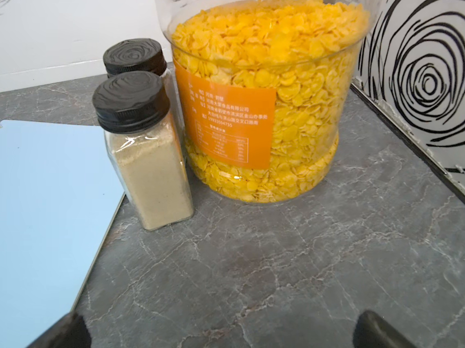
tcp to the cornflake jar seen at (266,94) along the approach axis, how far
Measure in cm.
=> 9.2
What is the two-direction offset between the gripper axis and the cornflake jar seen at (266,94)? Measure in cm. Positive means right and up.
=> [2.4, 5.5]
